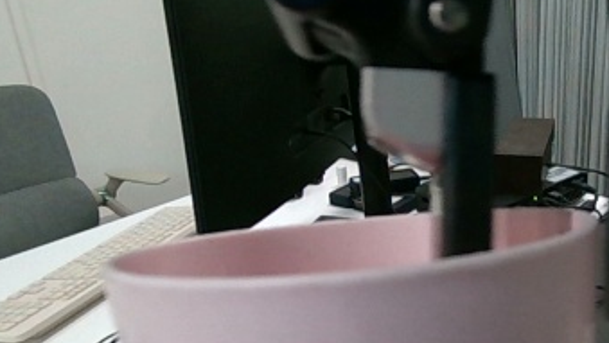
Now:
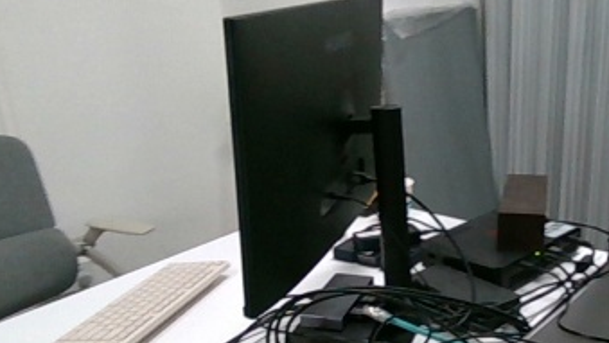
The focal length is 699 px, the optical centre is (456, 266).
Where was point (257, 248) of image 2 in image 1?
[207, 177]
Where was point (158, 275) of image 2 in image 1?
[152, 218]
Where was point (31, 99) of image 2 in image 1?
[56, 51]
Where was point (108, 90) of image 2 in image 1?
[133, 43]
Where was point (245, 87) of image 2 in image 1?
[181, 2]
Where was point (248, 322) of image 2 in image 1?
hidden
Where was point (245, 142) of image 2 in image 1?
[184, 62]
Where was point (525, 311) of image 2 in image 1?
hidden
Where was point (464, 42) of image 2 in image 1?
out of view
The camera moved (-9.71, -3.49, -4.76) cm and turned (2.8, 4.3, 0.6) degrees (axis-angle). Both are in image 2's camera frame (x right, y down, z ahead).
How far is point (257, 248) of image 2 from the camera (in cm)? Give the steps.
Match in image 1: (207, 177)
Lens distortion: small
Corrected for the turn = (207, 177) rotated by (-2.8, -4.3, -0.6) degrees = (147, 212)
Disparity in x = 147 - 257 = -110 px
Pixels from centre = 147 - 456 = -309 px
Depth = (focal length * move right - pixels from centre * move ahead) / disparity = (699 * (-9.71) - (-309) * (-4.76)) / (-110) = (-6787.29 - 1470.84) / (-110) = -8258.13 / (-110) = 75.1 cm
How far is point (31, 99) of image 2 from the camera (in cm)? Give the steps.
Match in image 1: (56, 51)
Lens distortion: small
Corrected for the turn = (56, 51) rotated by (-2.8, -4.3, -0.6) degrees = (-13, 83)
Disparity in x = -13 - 31 = -44 px
Pixels from centre = -13 - 456 = -469 px
Depth = (focal length * move right - pixels from centre * move ahead) / disparity = (699 * (-9.71) - (-469) * (-4.76)) / (-44) = (-6787.29 - 2232.44) / (-44) = -9019.73 / (-44) = 205.0 cm
